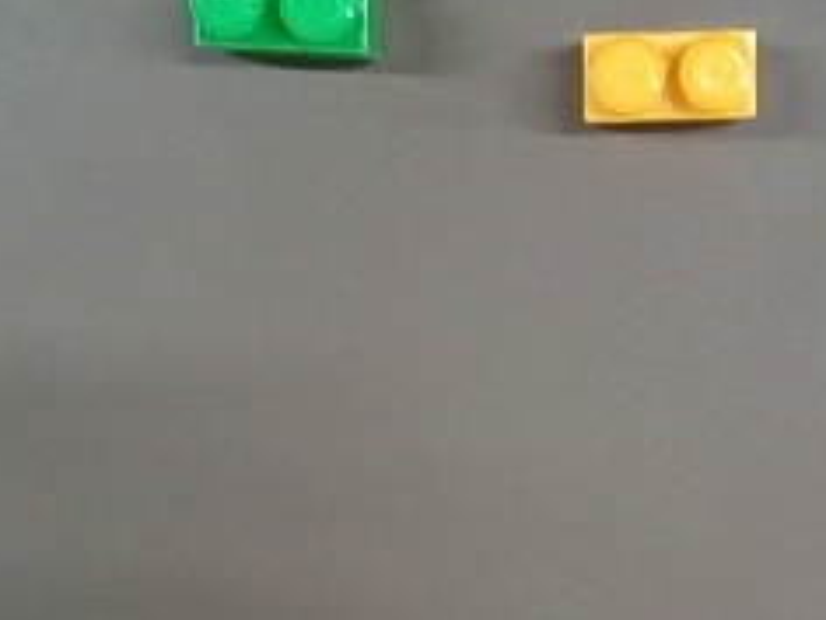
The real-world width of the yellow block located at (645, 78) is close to 1.2 inches.
